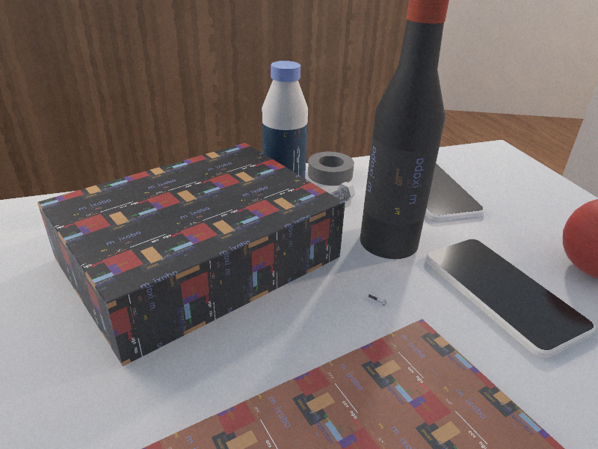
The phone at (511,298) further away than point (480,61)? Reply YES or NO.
NO
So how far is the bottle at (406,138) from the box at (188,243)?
198 mm
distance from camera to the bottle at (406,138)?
399 mm
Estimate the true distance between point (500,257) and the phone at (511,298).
60 mm
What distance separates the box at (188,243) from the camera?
373 mm
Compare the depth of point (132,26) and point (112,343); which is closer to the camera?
point (112,343)
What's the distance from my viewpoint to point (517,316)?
395 mm
